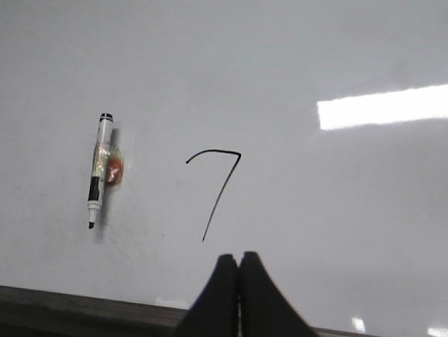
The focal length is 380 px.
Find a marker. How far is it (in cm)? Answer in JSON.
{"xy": [101, 151], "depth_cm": 42.9}
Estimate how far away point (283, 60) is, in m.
0.402
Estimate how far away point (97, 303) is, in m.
0.393
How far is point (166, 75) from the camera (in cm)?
46.4
